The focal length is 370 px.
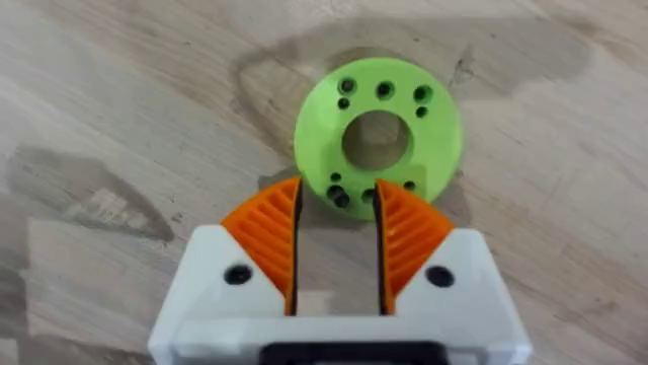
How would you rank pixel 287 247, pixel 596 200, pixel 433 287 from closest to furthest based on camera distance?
pixel 433 287, pixel 287 247, pixel 596 200

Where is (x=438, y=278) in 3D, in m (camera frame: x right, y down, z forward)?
(0.041, 0.038, 0.138)

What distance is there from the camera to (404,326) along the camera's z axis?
4.24 inches

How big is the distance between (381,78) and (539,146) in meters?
0.101

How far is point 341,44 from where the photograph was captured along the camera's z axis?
0.198 m

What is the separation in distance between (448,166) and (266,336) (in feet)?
0.424

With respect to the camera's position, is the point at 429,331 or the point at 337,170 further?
the point at 337,170

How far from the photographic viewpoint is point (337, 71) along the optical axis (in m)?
0.184

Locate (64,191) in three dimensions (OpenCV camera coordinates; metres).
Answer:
(-0.164, 0.009, 0.229)

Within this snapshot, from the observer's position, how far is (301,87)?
0.205 m

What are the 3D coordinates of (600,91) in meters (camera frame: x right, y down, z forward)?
(0.146, -0.046, 0.199)

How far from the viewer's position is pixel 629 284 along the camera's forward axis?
0.228m

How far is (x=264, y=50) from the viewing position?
0.658 ft

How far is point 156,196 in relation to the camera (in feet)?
0.746

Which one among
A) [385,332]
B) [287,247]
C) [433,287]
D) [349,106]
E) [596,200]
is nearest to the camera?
[385,332]

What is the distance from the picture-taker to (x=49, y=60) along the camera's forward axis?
0.208 metres

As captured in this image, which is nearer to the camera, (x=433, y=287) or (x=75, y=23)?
(x=433, y=287)

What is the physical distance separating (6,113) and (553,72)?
1.019ft

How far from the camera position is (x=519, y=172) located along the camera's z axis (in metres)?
0.213

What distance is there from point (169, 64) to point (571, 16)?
214 mm

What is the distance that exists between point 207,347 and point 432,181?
13.5 centimetres

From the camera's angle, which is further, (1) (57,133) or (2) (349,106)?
(1) (57,133)

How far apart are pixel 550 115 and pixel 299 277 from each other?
0.175 meters
